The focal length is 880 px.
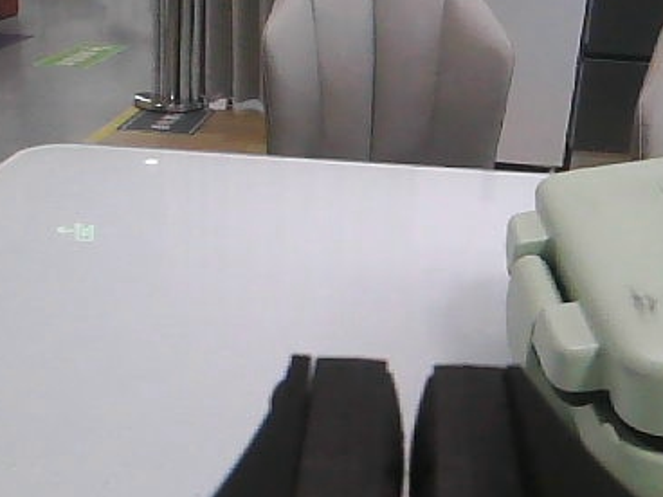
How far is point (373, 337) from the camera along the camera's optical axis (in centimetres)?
56.3

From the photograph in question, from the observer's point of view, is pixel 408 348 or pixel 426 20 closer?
pixel 408 348

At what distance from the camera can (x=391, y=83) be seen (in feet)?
5.72

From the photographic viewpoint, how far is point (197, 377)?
1.684ft

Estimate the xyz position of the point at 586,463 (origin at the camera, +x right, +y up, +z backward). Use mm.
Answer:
(25, -21, -86)

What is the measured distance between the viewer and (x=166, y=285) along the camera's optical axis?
625 mm

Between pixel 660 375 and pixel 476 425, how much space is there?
0.27 m

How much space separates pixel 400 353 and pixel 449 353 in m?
0.03

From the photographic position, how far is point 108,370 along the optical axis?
517mm

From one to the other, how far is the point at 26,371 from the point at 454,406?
0.45 metres

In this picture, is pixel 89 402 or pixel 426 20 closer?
pixel 89 402

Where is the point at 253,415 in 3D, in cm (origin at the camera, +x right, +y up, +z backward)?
(-4.1, -8.8, -47.8)

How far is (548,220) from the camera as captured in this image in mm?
506

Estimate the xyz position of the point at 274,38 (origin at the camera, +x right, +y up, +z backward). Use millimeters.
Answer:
(-102, 378, -1598)

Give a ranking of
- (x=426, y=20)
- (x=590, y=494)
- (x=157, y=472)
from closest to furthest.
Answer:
(x=590, y=494) → (x=157, y=472) → (x=426, y=20)

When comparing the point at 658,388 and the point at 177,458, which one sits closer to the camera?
the point at 658,388

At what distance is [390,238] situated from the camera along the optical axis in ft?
2.36

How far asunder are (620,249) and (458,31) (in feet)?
4.33

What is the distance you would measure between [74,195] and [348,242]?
247mm

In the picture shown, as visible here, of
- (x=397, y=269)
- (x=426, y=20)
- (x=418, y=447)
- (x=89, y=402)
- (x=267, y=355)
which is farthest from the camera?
(x=426, y=20)

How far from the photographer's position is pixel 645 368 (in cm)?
34.6

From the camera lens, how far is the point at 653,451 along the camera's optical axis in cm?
35.5

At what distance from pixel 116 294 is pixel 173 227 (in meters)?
0.13
